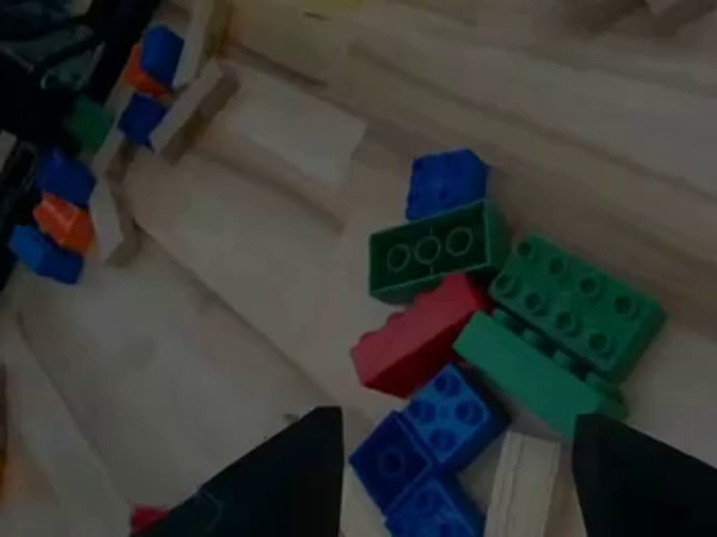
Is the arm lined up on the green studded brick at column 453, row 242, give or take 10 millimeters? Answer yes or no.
No.

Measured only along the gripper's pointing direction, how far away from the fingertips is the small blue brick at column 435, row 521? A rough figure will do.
Roughly 127 millimeters.

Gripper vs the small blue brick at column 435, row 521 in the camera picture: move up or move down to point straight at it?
Head down to aim at the small blue brick at column 435, row 521.

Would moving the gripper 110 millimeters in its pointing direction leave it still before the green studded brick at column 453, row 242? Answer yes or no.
Yes.

